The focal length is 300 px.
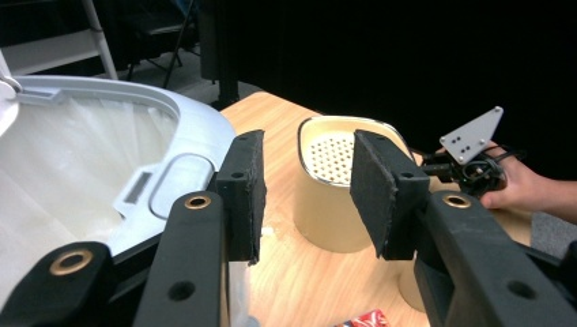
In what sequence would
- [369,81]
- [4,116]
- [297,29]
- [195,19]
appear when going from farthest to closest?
[195,19]
[297,29]
[369,81]
[4,116]

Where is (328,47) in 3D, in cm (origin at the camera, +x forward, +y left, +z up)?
(128.1, -17.3, 50.7)

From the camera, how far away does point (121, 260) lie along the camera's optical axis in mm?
66

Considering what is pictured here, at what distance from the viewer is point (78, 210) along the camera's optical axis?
0.879ft

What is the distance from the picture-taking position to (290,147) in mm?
579

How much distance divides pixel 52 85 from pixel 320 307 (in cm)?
33.3

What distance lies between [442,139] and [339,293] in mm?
255

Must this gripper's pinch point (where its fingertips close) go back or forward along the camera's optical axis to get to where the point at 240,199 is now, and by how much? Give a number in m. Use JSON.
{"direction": "back", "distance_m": 0.024}

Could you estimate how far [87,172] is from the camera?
0.249 m

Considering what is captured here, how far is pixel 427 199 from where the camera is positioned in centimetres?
7.9

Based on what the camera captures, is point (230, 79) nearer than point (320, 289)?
No

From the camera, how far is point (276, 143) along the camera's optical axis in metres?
0.586

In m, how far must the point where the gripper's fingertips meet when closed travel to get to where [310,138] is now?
0.311

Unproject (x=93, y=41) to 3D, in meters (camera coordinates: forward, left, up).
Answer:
(1.806, 1.206, 0.753)

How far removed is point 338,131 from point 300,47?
107.5 centimetres

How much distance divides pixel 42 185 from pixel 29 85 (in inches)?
3.26

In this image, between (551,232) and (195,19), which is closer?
(551,232)

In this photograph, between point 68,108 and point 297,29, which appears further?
point 297,29

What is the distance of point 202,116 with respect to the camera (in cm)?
17.8

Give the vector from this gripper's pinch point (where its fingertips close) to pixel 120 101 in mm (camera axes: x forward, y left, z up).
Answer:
(101, 124, 40)

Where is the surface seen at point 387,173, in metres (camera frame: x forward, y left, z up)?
(0.086, -0.029, -0.003)

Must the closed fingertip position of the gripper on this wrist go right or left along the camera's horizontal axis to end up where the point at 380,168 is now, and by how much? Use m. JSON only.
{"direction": "right", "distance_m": 0.023}

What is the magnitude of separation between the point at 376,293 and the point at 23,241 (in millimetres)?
358

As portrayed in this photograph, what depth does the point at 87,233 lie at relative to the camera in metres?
0.286

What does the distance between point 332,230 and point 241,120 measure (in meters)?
0.357

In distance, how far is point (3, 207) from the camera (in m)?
0.212

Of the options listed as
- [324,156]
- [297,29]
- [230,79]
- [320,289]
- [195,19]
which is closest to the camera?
[320,289]
